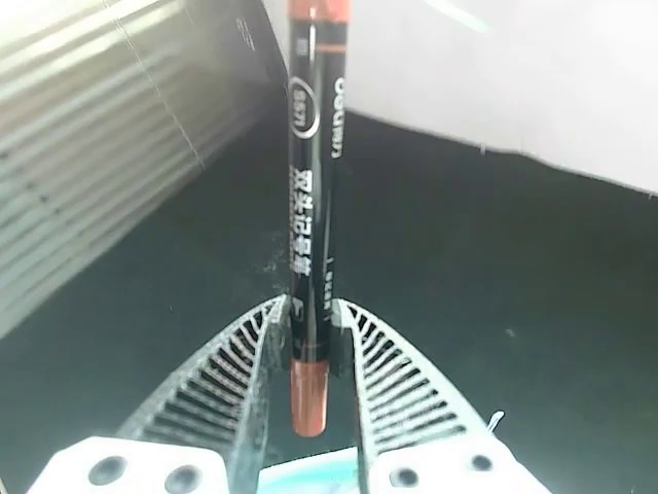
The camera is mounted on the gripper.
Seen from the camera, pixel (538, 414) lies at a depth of 37.8 centimetres.
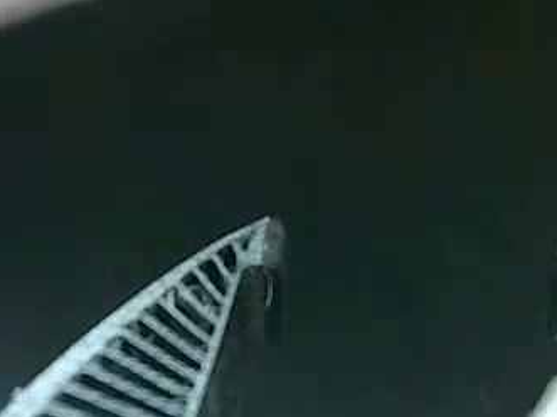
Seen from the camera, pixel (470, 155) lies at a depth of 34.2 centimetres.
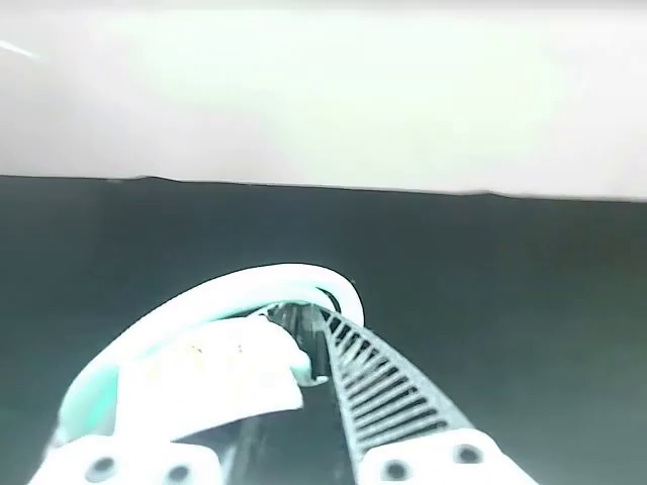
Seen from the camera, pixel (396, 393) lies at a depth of 9.6 centimetres.
